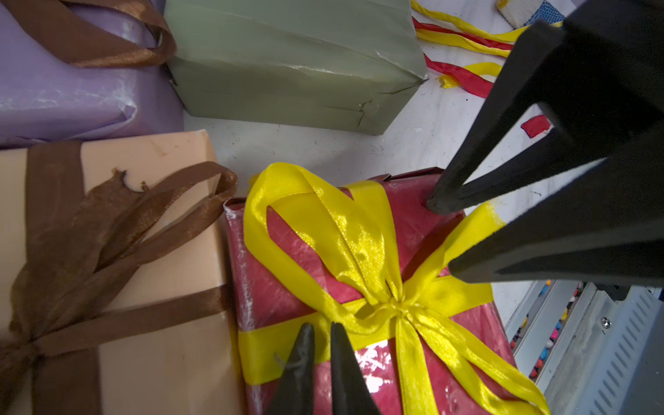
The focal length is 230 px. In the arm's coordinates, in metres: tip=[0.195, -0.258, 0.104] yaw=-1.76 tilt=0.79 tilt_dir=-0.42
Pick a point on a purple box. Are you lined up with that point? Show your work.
Purple box: pixel (61, 101)
Going straight down, the gripper lands at: (327, 336)
Error right in the image ≈ -0.117 m
Error up in the image ≈ 0.091 m
Image right, in the arm's axes = (cos(yaw), sin(yaw)) = (cos(-1.76), sin(-1.76)) = (-0.188, -0.982)
Image up, in the arm's axes = (-sin(yaw), cos(yaw)) = (0.982, -0.188)
Move = error right * image right + error up * image up = -0.117 * (-0.188, -0.982) + 0.091 * (0.982, -0.188) = (0.111, 0.098) m
Goal = tip + move = (0.195, -0.258) + (0.111, 0.098) = (0.306, -0.160) m
Length of the move = sqrt(0.111^2 + 0.098^2) = 0.148 m
Lined up (within 0.02 m)? 0.148 >= 0.02, so no
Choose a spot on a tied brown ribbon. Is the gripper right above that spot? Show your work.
Tied brown ribbon: pixel (88, 249)
Going straight down, the gripper lands at: (327, 336)
Error right in the image ≈ -0.098 m
Error up in the image ≈ 0.032 m
Image right, in the arm's axes = (cos(yaw), sin(yaw)) = (cos(-1.76), sin(-1.76)) = (-0.188, -0.982)
Image up, in the arm's axes = (-sin(yaw), cos(yaw)) = (0.982, -0.188)
Move = error right * image right + error up * image up = -0.098 * (-0.188, -0.982) + 0.032 * (0.982, -0.188) = (0.050, 0.090) m
Goal = tip + move = (0.195, -0.258) + (0.050, 0.090) = (0.245, -0.168) m
Length of the move = sqrt(0.050^2 + 0.090^2) = 0.103 m
Lined up (within 0.02 m)? 0.103 >= 0.02, so no
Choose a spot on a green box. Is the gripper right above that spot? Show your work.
Green box: pixel (321, 64)
Going straight down, the gripper lands at: (327, 336)
Error right in the image ≈ 0.000 m
Error up in the image ≈ 0.146 m
Image right, in the arm's axes = (cos(yaw), sin(yaw)) = (cos(-1.76), sin(-1.76)) = (-0.188, -0.982)
Image up, in the arm's axes = (-sin(yaw), cos(yaw)) = (0.982, -0.188)
Move = error right * image right + error up * image up = 0.000 * (-0.188, -0.982) + 0.146 * (0.982, -0.188) = (0.143, -0.027) m
Goal = tip + move = (0.195, -0.258) + (0.143, -0.027) = (0.338, -0.285) m
Length of the move = sqrt(0.143^2 + (-0.027)^2) = 0.146 m
Lined up (within 0.02 m)? 0.146 >= 0.02, so no
